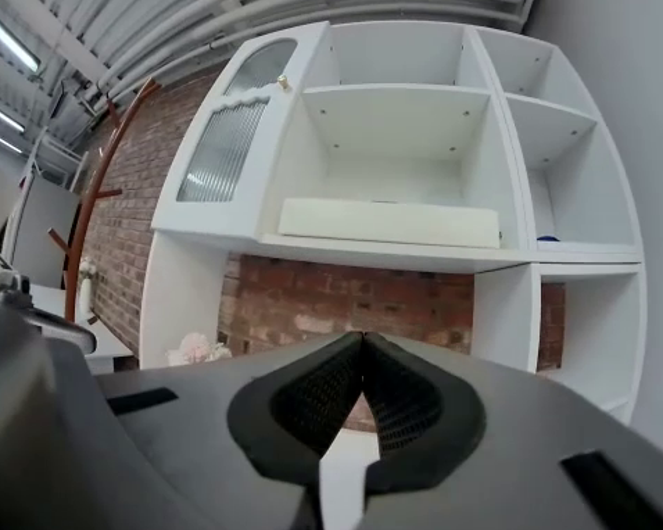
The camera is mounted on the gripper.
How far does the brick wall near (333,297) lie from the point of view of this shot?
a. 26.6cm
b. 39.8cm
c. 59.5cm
c. 59.5cm

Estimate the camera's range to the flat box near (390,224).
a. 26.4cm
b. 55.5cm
a. 26.4cm

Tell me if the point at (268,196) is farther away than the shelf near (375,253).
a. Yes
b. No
a. Yes

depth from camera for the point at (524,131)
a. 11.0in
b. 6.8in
a. 11.0in

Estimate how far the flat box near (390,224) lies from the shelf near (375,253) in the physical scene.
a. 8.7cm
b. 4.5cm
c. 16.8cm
b. 4.5cm

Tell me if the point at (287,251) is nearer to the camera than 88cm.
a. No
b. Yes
b. Yes

